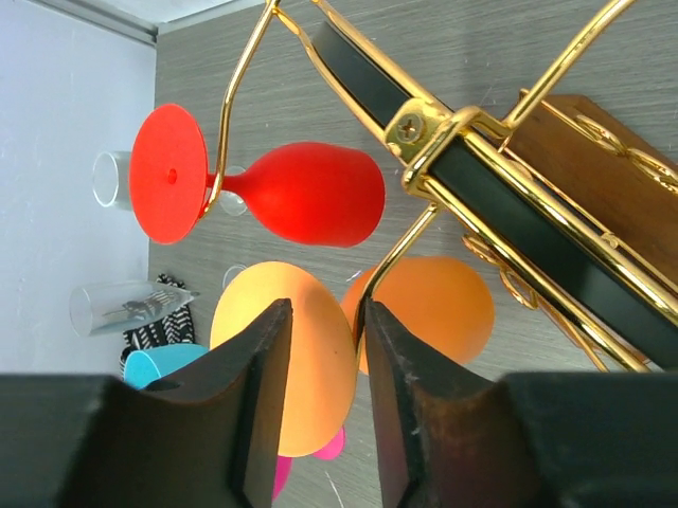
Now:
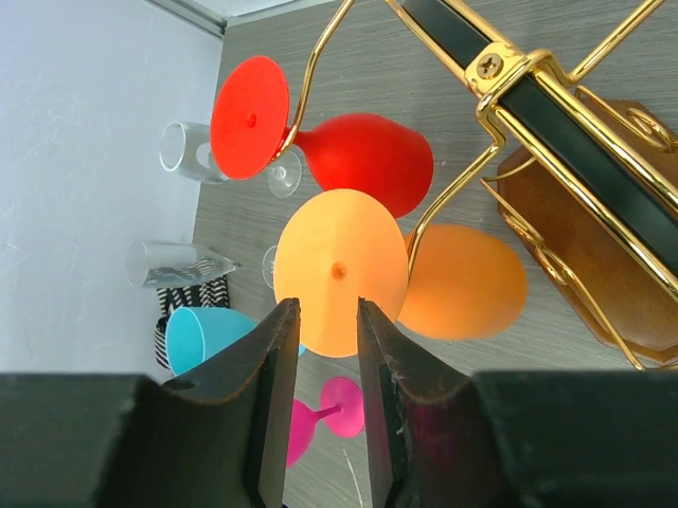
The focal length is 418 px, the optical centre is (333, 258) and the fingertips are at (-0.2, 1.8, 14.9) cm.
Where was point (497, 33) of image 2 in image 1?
[416, 86]
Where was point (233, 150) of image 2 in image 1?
[156, 210]
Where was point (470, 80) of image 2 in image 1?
[392, 146]
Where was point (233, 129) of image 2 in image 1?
[153, 185]
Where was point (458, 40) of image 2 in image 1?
[374, 94]
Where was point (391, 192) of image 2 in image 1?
[339, 226]
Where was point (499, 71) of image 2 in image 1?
[422, 136]
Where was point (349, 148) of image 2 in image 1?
[288, 186]
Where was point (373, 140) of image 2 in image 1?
[314, 174]
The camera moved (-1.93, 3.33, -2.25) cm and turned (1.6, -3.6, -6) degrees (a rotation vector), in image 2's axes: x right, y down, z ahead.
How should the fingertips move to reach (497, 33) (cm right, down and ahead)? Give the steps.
Same point in image 1: (416, 86)
Lens distortion: small
With the camera's turn undone = (416, 86) rotated by (-1.6, 3.6, 6) degrees = (460, 108)
Parallax in y = 108 - 33 = 75 px
Pixels from centre = 108 - 258 = -150 px
Depth = (focal length * move down - pixels from centre * move ahead) / parallax = (418 * 3.33 - (-150) * (-2.25)) / 75 = (1391.94 - 337.5) / 75 = 1054.44 / 75 = 14.1 cm
Right of the camera: about 5.6 cm
Down from the camera: about -7.8 cm
Offset = (right, down, depth) - fingertips = (5.6, -7.8, 14.1) - (-0.2, 1.8, 14.9) = (5.8, -9.6, -0.8) cm
Between the fingers? no
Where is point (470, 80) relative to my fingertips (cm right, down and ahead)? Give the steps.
Same point in image 1: (392, 146)
Lens distortion: small
With the camera's turn undone = (392, 146) rotated by (-1.6, 3.6, 6) degrees = (429, 165)
Parallax in y = 165 - 80 = 85 px
Pixels from centre = 165 - 258 = -93 px
Depth = (focal length * move down - pixels from centre * move ahead) / parallax = (418 * 3.33 - (-93) * (-2.25)) / 85 = (1391.94 - 209.25) / 85 = 1182.69 / 85 = 13.9 cm
Right of the camera = (x - centre x) * depth / focal length = (470 - 333) * 13.9 / 418 = 4.6 cm
Down from the camera = (y - centre y) * depth / focal length = (80 - 258) * 13.9 / 418 = -5.9 cm
Offset = (right, down, depth) - fingertips = (4.6, -5.9, 13.9) - (-0.2, 1.8, 14.9) = (4.8, -7.7, -1.0) cm
Between the fingers? no
